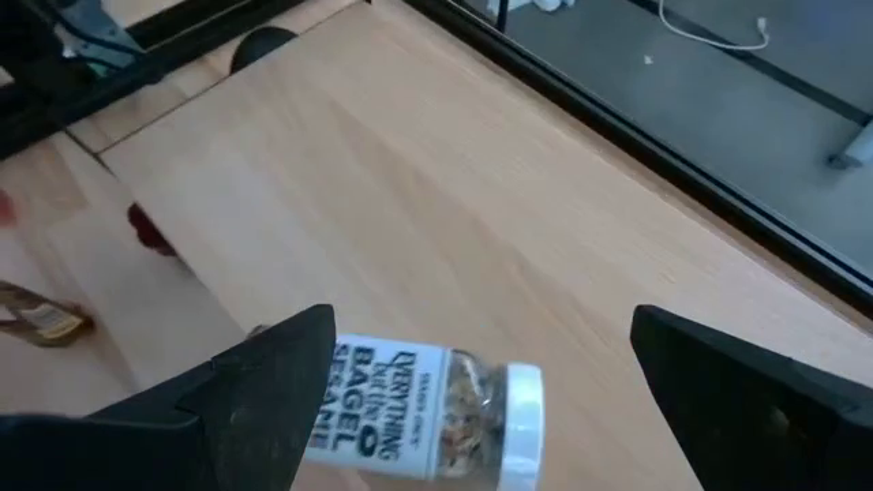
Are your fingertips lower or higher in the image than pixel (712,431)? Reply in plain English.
In the image, the fingertips appear higher than pixel (712,431).

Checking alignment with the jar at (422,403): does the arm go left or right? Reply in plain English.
From what I can see, left.

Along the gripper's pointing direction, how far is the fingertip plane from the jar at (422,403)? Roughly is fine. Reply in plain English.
Still 2 cm.

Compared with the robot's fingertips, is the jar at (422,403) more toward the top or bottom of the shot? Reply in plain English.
The jar at (422,403) is nearer the bottom of the shot than the robot's fingertips.

